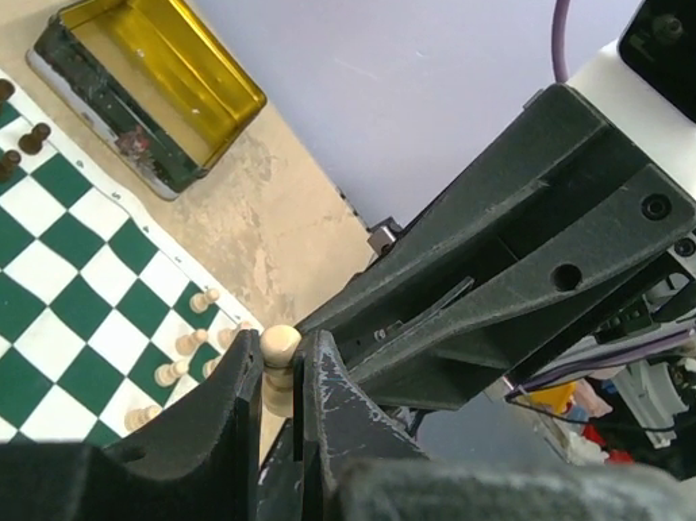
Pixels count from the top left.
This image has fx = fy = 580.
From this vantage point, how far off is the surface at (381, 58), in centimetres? 70.9
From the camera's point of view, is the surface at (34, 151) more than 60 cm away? no
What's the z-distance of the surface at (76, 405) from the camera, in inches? 14.7
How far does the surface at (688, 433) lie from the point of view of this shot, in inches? 49.1
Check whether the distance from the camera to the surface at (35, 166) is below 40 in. yes
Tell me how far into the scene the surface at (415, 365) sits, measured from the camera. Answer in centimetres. 18.1
